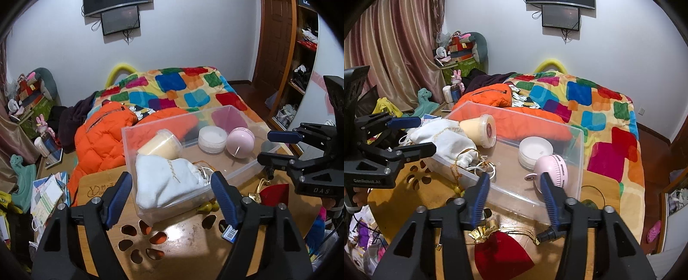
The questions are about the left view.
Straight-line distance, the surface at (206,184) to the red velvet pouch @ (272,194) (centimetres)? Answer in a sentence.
The actual distance between the surface at (206,184) and the red velvet pouch @ (272,194) is close to 13.2 cm.
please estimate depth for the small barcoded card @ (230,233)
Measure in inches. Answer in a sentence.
The z-distance from the camera to the small barcoded card @ (230,233) is 5.8 in.
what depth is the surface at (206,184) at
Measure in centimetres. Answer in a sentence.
The surface at (206,184) has a depth from the camera of 15.7 cm.
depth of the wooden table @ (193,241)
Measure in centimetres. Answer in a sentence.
The z-distance from the camera to the wooden table @ (193,241) is 15.2 cm.
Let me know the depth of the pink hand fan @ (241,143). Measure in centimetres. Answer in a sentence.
The distance from the camera to the pink hand fan @ (241,143) is 22.9 cm.
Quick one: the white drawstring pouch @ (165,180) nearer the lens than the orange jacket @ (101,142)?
yes
